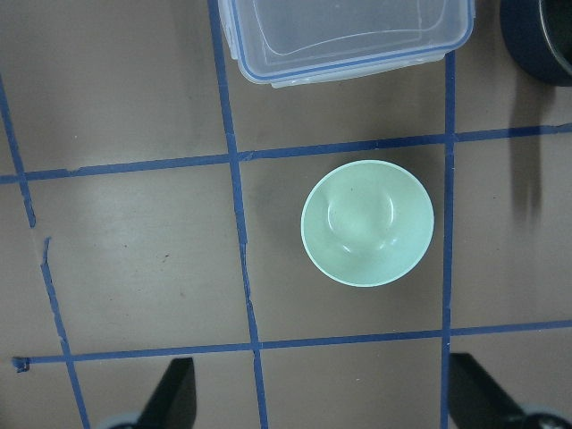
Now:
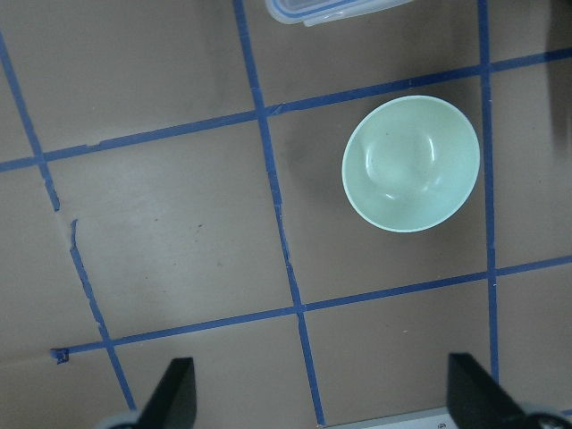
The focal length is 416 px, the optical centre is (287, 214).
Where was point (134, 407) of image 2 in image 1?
[86, 423]
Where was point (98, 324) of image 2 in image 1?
[61, 339]
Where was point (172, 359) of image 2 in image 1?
[128, 381]
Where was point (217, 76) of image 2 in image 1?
[195, 119]
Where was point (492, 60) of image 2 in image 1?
[456, 130]
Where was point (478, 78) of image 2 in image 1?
[443, 146]
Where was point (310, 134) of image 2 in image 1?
[278, 181]
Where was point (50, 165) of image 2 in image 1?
[30, 184]
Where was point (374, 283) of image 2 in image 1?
[329, 329]
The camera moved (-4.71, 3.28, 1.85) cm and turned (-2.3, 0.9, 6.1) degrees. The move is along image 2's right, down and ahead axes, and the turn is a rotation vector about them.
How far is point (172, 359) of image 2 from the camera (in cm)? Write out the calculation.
Same point in image 1: (128, 381)
Lens distortion: small
Without the rotation = (128, 381) rotated by (2.3, -0.9, -6.1) degrees = (141, 379)
Parallax in x = 141 − 172 = -31 px
Pixels from centre = 141 − 287 = -146 px
Depth = (focal length × move right − pixels from centre × move ahead) ÷ parallax = (416 × (-4.71) − (-146) × 1.85) ÷ (-31) = (-1959.36 − (-270.1)) ÷ (-31) = -1689.26 ÷ (-31) = 54.5 cm
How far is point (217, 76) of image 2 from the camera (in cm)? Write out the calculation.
Same point in image 1: (195, 119)
Lens distortion: small
Without the rotation = (195, 119) rotated by (2.3, -0.9, -6.1) degrees = (177, 112)
Parallax in x = 177 − 217 = -40 px
Pixels from centre = 177 − 287 = -110 px
Depth = (focal length × move right − pixels from centre × move ahead) ÷ parallax = (416 × (-4.71) − (-110) × 1.85) ÷ (-40) = (-1959.36 − (-203.5)) ÷ (-40) = -1755.86 ÷ (-40) = 43.9 cm
